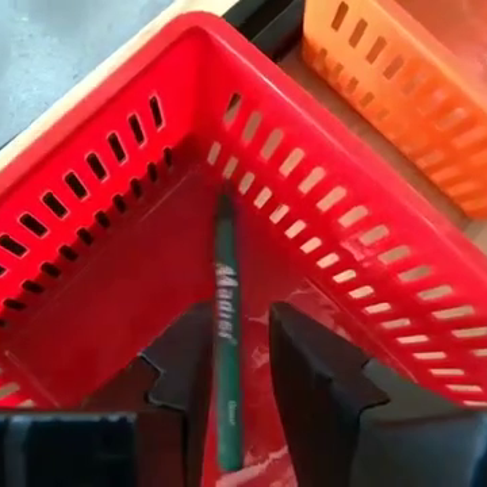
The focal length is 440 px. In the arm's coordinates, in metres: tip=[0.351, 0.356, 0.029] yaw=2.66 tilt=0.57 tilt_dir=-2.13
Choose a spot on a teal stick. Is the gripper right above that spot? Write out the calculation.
Teal stick: at (226, 342)
Going straight down, the gripper lands at: (238, 327)
Gap right in the image ≈ -0.004 m
Gap up in the image ≈ -0.004 m
Image right, in the arm's axes = (cos(yaw), sin(yaw)) = (cos(2.66), sin(2.66)) = (-0.886, 0.463)
Image up, in the arm's axes = (-sin(yaw), cos(yaw)) = (-0.463, -0.886)
Move = gap right × image right + gap up × image up = -0.004 × (-0.886, 0.463) + (-0.004) × (-0.463, -0.886) = (0.005, 0.002) m
Goal = tip + move = (0.351, 0.356) + (0.005, 0.002) = (0.356, 0.358) m
Distance to move = √(0.005² + 0.002²) = 0.005 m
Lined up (within 0.02 m)? 0.005 < 0.02, so yes
